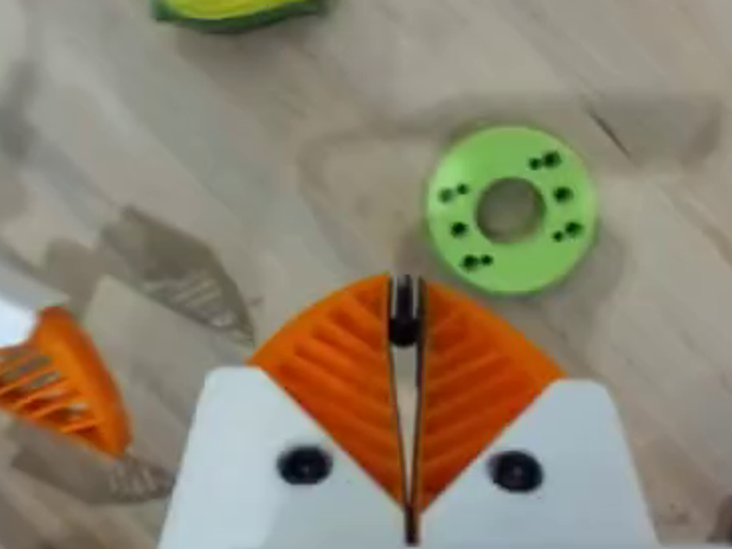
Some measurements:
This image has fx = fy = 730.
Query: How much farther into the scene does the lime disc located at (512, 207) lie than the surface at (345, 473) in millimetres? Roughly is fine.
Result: 266
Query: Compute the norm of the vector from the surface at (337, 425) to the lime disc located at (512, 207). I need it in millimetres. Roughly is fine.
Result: 271
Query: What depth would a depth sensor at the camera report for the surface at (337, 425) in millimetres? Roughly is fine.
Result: 154
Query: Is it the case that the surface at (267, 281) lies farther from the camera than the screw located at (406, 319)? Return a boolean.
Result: True
